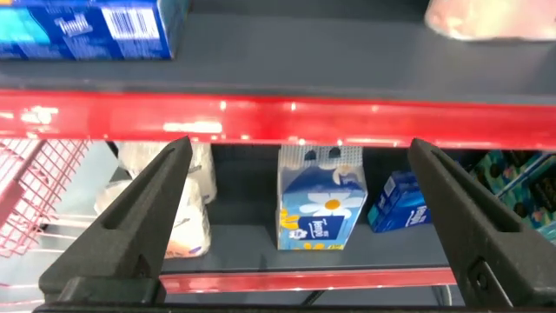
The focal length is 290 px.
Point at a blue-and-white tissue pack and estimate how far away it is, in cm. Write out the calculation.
Pixel: (321, 175)
Opposite edges: (278, 197), (366, 197)
Apparent size = 366 - 278 = 88 px
True size ≈ 13.8 cm
Distance from the camera = focal length × true size / apparent size = 290 × 13.8 / 88 = 45.5 cm
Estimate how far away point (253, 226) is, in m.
0.618
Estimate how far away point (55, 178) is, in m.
0.549
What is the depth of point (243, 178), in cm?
70.2
